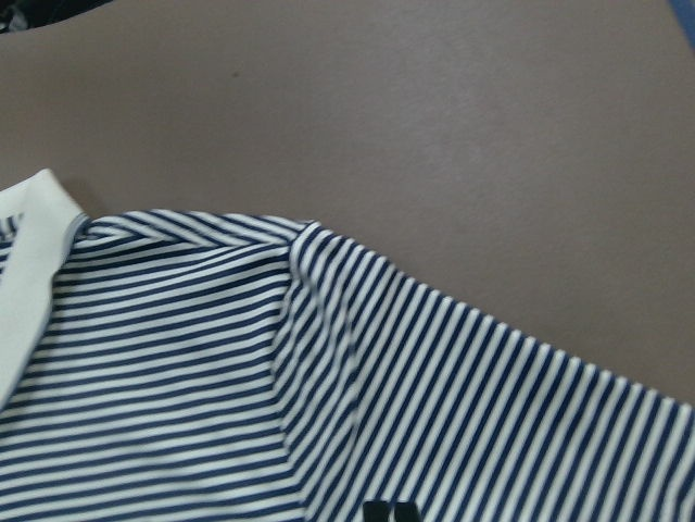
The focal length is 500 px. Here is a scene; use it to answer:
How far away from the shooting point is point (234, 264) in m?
0.233

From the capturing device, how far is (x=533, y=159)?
0.230 metres

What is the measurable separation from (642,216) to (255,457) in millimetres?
194

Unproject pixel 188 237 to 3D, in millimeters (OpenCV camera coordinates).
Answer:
(-78, -11, 244)

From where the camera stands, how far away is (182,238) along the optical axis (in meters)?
0.244

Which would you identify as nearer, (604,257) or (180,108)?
(604,257)

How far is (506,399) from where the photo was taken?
0.203 meters

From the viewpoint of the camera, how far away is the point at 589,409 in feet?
0.649

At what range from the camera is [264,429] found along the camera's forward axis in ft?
0.706

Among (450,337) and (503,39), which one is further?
(503,39)

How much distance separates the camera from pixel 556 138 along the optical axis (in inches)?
9.07

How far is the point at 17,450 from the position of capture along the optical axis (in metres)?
0.233

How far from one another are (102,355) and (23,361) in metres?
0.037

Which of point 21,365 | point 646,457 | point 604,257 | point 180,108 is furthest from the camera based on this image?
point 180,108

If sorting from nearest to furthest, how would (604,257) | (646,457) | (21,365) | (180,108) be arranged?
1. (646,457)
2. (604,257)
3. (21,365)
4. (180,108)

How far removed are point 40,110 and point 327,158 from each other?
0.173m

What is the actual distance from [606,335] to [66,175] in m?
0.278

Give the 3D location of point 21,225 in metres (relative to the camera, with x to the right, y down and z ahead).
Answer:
(-0.168, -0.017, 0.256)

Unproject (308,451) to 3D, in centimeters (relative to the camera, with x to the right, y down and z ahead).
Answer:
(-1.6, 7.9, 20.7)

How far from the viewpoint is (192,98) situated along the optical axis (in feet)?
0.888

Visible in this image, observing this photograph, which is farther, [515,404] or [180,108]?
[180,108]

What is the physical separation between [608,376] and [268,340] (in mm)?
142

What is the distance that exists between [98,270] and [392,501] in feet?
0.575
